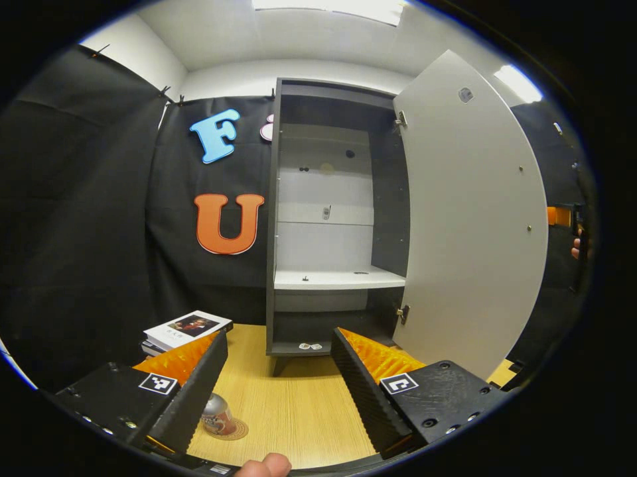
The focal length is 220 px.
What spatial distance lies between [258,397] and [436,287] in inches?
19.43

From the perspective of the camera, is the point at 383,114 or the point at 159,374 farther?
the point at 383,114

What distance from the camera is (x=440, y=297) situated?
354 millimetres

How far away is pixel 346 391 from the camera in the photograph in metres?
0.41

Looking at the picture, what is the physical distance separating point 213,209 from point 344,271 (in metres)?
0.61

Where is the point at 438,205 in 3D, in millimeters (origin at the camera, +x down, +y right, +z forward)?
(-76, 249, 382)

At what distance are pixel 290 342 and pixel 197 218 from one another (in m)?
0.68

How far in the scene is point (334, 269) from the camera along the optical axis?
642 mm

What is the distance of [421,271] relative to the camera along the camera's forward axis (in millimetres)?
431

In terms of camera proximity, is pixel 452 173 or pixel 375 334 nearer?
pixel 452 173

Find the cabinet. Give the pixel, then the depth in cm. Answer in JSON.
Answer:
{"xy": [327, 218], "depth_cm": 71.8}

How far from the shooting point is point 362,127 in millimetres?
693

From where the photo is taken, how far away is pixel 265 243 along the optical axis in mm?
838

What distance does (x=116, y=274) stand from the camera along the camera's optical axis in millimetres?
546

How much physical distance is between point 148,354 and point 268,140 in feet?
3.64

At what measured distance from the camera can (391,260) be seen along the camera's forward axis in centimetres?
58.8

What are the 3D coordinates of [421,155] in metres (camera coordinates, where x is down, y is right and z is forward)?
(-0.216, 0.249, 0.420)

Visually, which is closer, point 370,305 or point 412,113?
point 412,113

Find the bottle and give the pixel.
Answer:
[217,416]
